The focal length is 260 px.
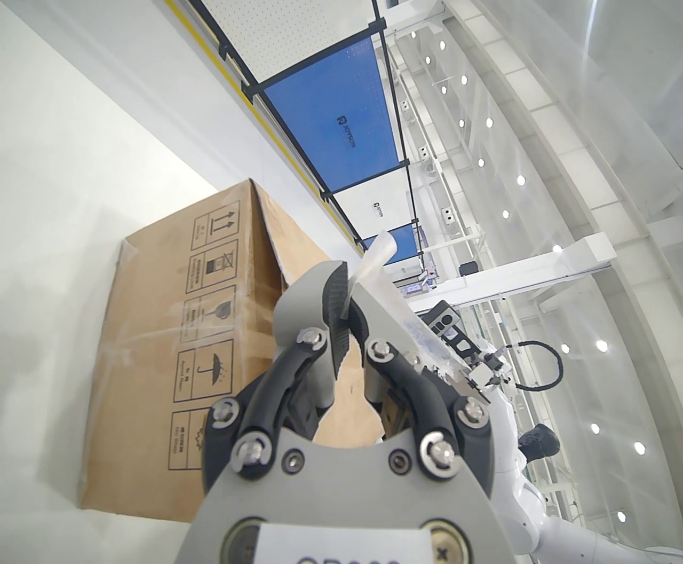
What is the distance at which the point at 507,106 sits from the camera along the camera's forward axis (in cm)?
790.4

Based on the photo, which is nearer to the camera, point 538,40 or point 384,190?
point 384,190

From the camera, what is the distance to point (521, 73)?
738.4cm

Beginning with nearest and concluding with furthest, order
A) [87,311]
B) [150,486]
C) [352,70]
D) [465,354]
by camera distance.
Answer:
1. [150,486]
2. [87,311]
3. [465,354]
4. [352,70]

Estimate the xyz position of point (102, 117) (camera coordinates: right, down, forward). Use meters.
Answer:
(-0.271, -0.180, 0.257)

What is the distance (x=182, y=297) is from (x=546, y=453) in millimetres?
2296

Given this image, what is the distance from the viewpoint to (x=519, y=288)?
22.628 feet

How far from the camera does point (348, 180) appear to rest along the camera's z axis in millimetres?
3061

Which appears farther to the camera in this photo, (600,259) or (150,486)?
(600,259)

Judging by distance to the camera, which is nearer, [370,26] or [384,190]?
[370,26]

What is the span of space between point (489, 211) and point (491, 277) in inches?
112.02

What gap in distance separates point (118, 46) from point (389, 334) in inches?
61.65

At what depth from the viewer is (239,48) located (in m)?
1.67

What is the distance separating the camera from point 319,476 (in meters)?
0.06

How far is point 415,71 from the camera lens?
9.55 m

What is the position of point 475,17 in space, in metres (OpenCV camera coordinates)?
(4.419, -9.294, 8.178)

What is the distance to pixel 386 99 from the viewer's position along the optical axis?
7.582 feet

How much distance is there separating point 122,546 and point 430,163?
405.08 inches

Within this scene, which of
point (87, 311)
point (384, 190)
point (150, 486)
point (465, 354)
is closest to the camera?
point (150, 486)

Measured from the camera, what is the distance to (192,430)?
0.485 feet

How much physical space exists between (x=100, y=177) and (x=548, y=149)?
9.64 metres

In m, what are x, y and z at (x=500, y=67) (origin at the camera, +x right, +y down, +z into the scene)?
(4.809, -6.832, 7.597)

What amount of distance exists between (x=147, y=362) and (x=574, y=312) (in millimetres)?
10170
